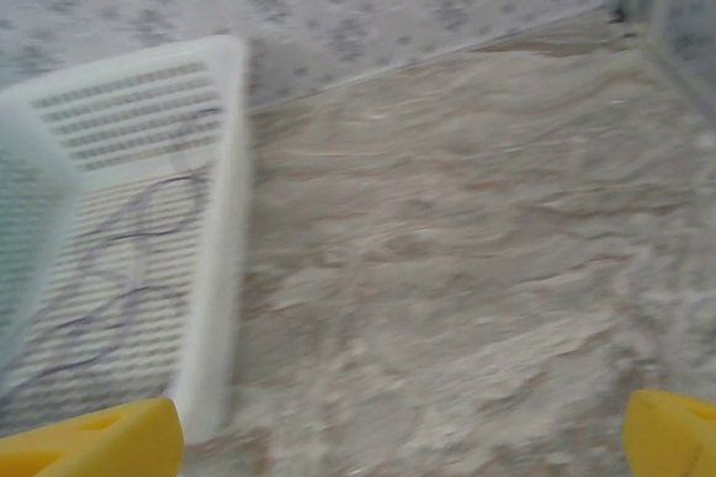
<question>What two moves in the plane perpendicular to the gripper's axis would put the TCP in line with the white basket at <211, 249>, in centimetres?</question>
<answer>left 10.5, down 5.1</answer>
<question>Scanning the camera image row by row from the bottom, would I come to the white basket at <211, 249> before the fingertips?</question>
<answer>no</answer>
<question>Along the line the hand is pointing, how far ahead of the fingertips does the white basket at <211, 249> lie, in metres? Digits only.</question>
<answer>0.174</answer>
